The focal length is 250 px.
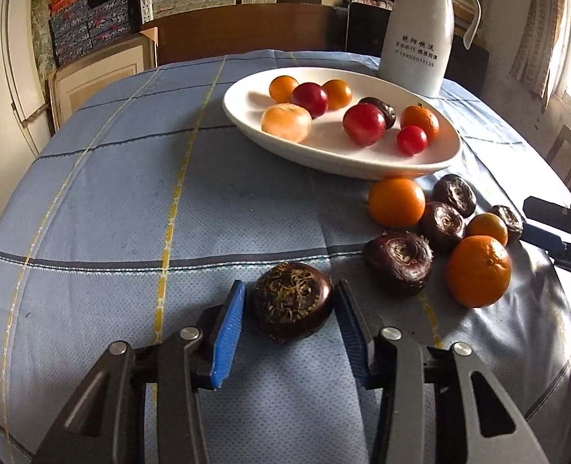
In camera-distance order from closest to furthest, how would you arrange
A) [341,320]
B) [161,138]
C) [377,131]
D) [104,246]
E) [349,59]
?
[341,320], [104,246], [377,131], [161,138], [349,59]

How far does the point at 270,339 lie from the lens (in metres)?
0.119

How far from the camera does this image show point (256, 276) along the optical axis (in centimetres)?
14.2

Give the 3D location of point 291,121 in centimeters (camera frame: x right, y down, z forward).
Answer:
(0.4, -8.6, 17.9)

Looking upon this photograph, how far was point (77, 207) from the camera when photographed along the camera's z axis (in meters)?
0.170

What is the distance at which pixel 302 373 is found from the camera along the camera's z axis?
10.8 centimetres

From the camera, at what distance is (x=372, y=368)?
0.065m

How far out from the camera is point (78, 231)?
153mm

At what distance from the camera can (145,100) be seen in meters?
0.312

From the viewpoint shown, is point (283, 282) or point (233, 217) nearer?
point (283, 282)

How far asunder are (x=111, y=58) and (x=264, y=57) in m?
0.875

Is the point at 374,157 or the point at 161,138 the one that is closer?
the point at 374,157

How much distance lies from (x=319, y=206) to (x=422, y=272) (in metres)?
0.086

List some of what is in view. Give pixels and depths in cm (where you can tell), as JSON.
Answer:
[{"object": "white thermos jug", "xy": [417, 39], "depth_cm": 29.3}, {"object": "small yellow-orange fruit", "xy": [486, 228], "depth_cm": 13.3}, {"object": "white oval dish", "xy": [253, 123]}, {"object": "blue checked tablecloth", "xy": [133, 187], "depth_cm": 18.5}]

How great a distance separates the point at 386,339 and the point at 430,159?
20.2cm

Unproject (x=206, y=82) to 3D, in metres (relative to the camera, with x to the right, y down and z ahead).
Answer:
(-0.136, -0.252, 0.349)

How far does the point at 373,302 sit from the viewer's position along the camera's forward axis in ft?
0.435

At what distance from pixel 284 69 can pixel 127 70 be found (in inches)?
39.03
